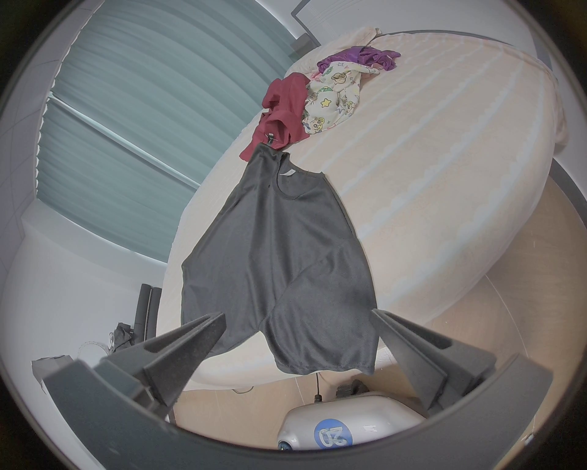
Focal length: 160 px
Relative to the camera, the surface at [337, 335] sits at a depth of 6.2 inches.
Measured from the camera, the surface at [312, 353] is 6.6 inches away.
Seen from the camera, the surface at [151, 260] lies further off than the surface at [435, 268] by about 74.9 inches.
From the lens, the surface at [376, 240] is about 6.7 inches away.
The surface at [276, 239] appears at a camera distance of 10.7 inches.
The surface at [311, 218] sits 9.6 inches from the camera.
